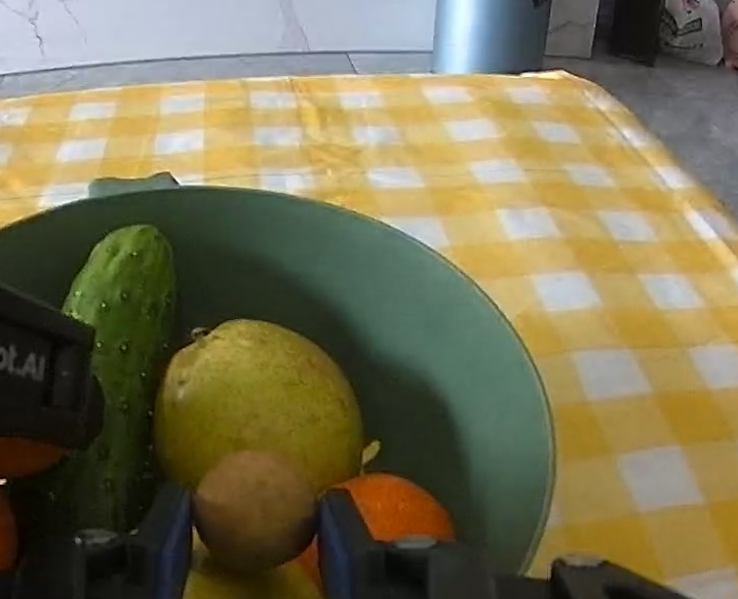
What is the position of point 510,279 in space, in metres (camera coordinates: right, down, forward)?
(0.069, -0.010, 0.369)

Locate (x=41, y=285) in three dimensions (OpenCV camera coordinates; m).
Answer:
(-0.111, -0.005, 0.245)

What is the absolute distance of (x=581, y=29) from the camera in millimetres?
1777

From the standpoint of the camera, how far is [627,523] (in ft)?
0.851

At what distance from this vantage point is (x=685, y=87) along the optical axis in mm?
1766

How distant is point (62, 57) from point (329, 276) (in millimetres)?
1585

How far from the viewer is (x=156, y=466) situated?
21.8cm

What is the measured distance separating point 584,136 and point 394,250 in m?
0.306

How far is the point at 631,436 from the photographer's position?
0.293 metres

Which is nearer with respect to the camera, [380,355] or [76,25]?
[380,355]

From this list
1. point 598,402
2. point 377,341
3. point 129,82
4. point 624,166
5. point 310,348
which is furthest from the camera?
point 129,82

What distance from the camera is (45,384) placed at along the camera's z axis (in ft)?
0.347

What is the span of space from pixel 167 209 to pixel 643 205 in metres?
0.296

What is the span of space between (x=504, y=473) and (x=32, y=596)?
145mm

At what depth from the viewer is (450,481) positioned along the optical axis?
0.750ft

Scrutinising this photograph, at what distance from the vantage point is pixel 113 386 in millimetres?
214

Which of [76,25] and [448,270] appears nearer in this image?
[448,270]

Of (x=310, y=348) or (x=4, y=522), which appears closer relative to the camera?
(x=4, y=522)

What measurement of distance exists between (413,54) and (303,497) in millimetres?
1714

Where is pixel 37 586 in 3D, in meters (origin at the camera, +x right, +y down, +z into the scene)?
(-0.036, 0.032, 0.076)

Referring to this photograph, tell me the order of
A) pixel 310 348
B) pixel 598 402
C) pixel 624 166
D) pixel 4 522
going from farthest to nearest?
pixel 624 166, pixel 598 402, pixel 310 348, pixel 4 522

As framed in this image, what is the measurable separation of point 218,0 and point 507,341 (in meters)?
1.584

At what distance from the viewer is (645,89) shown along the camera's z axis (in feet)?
5.632
